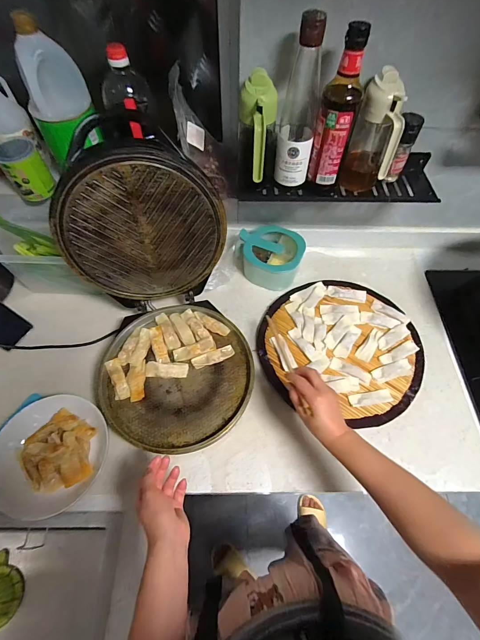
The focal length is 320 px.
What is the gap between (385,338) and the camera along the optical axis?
27.47 inches

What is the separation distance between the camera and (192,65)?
2.535ft

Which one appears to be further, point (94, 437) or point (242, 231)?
point (242, 231)

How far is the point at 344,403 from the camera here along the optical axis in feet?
2.053

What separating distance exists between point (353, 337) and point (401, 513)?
14.69 inches

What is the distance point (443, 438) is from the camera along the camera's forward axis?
615 millimetres

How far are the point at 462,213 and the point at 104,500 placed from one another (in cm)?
99.9

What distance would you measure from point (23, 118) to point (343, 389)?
893 mm

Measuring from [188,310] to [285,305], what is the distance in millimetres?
227

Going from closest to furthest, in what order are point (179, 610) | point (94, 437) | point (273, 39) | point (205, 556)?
point (179, 610) < point (273, 39) < point (94, 437) < point (205, 556)

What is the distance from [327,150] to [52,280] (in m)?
0.644

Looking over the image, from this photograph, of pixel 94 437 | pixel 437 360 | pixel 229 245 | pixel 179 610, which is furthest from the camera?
pixel 229 245

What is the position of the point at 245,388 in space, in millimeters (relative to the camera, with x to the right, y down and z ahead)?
(11, 134, 617)

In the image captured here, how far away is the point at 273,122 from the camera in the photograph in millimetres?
551

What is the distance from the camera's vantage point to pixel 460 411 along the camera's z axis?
63.5 centimetres

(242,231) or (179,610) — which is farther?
(242,231)

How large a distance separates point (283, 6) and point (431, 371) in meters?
0.697

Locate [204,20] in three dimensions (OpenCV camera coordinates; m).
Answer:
(-0.084, -0.705, 0.750)

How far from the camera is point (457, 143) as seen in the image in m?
0.636

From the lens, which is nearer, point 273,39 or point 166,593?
point 166,593

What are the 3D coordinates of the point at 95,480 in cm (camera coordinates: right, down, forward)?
(-25.3, 28.2, 55.5)

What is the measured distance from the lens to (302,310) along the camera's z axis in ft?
2.390

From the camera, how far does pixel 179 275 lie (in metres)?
0.647
